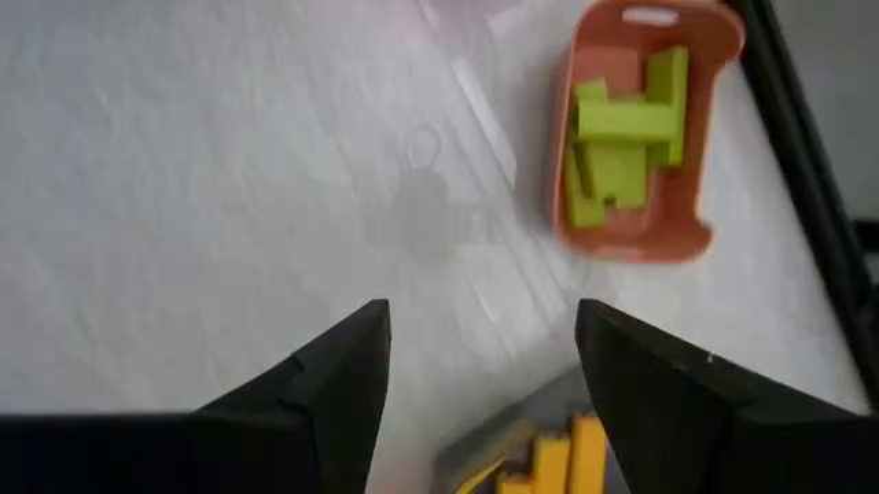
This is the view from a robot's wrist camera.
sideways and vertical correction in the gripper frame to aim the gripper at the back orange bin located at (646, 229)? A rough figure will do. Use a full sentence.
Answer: To center the back orange bin located at (646, 229) on the tool axis, the gripper moves 142 millimetres to the right and 47 millimetres down.
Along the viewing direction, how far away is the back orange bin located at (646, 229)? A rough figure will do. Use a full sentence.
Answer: The back orange bin located at (646, 229) is at a depth of 328 millimetres.
